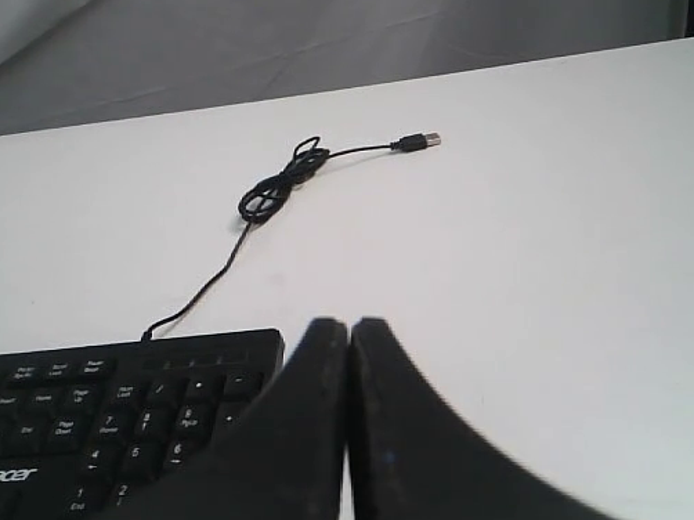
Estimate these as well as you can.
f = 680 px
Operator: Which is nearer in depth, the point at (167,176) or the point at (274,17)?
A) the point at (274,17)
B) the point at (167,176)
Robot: B
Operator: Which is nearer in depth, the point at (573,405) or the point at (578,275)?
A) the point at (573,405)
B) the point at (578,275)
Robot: A
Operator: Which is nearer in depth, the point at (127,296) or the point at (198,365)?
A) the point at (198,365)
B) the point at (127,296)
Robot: A
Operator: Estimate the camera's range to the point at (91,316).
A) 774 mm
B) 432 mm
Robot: B
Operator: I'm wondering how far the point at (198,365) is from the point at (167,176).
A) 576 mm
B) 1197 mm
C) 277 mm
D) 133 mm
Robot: C
